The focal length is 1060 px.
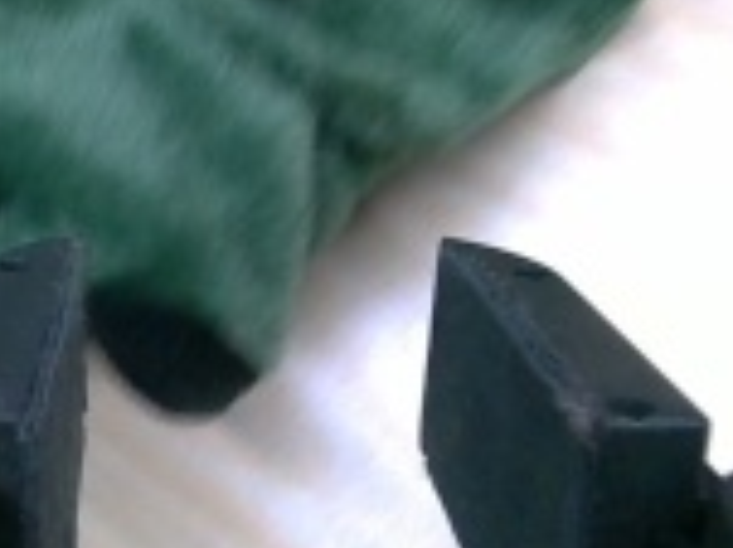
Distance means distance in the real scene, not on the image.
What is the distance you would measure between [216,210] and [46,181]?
25 mm

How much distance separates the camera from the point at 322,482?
178 millimetres

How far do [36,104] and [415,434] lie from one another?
83 millimetres

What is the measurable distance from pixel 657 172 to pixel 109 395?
108 millimetres

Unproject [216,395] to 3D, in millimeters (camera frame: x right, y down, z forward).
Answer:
(-23, 18, 159)

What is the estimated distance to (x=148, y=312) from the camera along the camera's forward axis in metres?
0.151

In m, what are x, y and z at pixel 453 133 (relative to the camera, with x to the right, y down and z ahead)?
(0.014, -0.025, 0.192)

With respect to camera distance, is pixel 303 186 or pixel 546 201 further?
pixel 546 201

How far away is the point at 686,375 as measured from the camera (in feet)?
0.625

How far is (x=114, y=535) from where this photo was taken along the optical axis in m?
0.171

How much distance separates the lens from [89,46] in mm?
155

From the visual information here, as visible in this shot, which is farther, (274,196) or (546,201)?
(546,201)

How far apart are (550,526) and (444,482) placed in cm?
2.4

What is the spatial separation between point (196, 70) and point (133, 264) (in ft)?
0.105

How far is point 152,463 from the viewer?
6.97 inches

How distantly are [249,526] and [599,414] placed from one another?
0.108 metres

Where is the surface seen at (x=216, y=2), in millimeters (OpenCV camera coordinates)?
(-24, -44, 168)

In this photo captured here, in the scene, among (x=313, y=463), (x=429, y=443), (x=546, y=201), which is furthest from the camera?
(x=546, y=201)

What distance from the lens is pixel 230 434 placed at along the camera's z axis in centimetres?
18.0

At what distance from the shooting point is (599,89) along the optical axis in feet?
0.706

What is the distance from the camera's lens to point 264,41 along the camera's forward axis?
17.0 centimetres

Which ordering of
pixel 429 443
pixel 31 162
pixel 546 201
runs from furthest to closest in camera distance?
pixel 546 201
pixel 31 162
pixel 429 443

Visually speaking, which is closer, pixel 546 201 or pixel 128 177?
pixel 128 177
